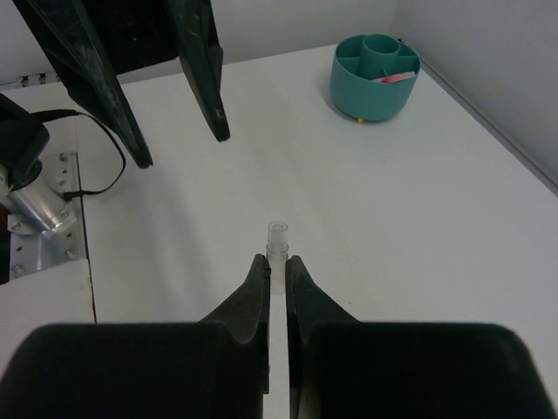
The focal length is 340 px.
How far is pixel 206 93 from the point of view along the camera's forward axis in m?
0.14

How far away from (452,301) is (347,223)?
0.556 ft

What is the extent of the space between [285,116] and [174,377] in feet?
2.04

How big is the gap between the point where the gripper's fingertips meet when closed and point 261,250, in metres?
0.32

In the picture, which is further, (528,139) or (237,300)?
(528,139)

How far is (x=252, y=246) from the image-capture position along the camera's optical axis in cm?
46.5

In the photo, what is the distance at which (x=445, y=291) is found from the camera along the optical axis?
44.2cm

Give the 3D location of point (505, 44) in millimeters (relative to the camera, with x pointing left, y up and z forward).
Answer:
(-413, 311, 630)

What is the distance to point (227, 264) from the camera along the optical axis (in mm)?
447

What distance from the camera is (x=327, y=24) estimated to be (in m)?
0.82

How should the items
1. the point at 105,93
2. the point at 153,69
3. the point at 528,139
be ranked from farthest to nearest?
1. the point at 153,69
2. the point at 528,139
3. the point at 105,93

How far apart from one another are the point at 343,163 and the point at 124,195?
1.125 ft

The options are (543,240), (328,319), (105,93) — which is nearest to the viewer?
(328,319)

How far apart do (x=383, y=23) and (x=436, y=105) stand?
35.3cm

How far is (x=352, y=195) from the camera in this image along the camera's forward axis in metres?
0.53

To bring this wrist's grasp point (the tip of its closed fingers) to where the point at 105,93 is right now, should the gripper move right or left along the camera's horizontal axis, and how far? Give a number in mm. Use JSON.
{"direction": "left", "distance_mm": 65}

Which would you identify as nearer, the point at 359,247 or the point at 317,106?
the point at 359,247

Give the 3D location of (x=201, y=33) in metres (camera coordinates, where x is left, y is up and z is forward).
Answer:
(0.033, 0.072, 0.137)

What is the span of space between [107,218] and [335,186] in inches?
13.18

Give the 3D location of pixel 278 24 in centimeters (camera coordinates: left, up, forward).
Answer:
(1.1, 42.8, 77.6)

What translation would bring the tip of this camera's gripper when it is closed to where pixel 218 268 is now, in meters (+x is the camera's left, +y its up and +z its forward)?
(0.082, -0.050, 0.294)

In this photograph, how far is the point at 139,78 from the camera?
2.393 ft

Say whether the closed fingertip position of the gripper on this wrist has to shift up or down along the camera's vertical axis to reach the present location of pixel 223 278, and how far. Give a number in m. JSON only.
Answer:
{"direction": "down", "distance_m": 0.062}

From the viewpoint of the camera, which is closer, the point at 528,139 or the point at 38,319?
the point at 38,319

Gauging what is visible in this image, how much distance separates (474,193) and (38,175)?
617 mm

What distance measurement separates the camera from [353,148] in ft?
1.91

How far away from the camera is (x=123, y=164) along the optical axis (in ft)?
1.73
